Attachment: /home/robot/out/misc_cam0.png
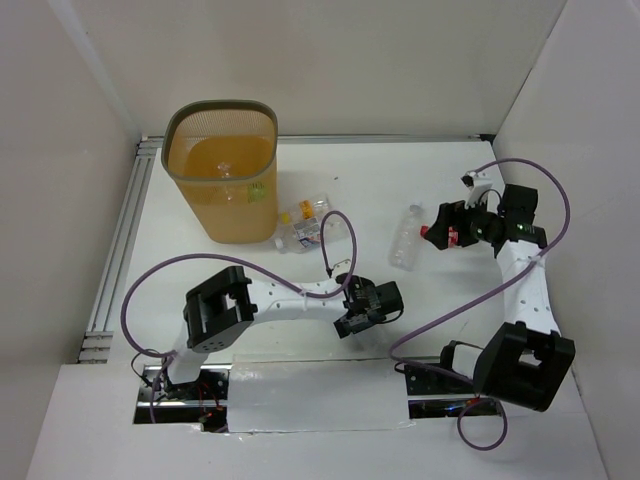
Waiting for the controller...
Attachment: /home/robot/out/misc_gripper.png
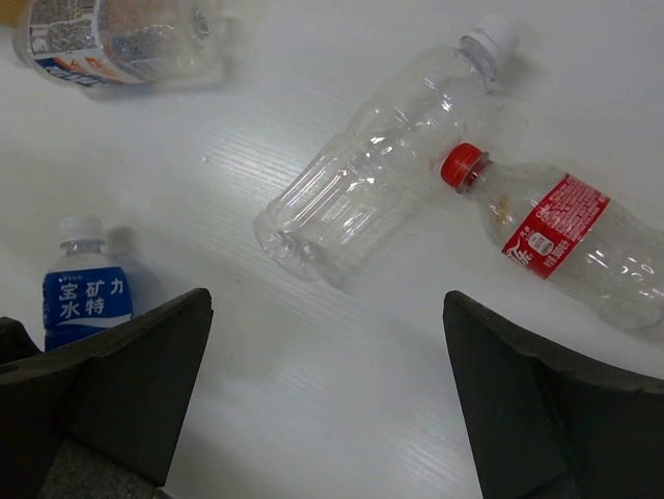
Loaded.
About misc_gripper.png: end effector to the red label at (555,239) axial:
0.068 metres
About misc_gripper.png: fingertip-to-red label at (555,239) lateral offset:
right 0.125 metres
